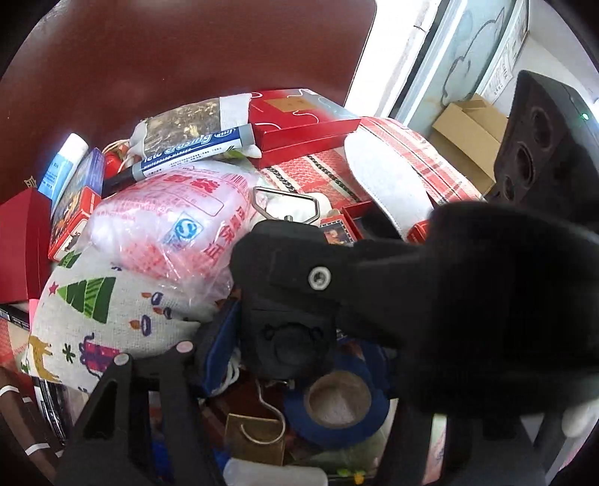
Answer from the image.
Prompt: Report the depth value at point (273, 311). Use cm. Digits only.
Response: 10.0

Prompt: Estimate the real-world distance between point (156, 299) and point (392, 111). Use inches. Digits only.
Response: 26.8

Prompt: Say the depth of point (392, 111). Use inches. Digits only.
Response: 20.9

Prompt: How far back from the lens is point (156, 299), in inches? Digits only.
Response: 3.2

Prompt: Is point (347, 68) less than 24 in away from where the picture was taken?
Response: Yes

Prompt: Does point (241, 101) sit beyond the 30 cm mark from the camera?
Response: No

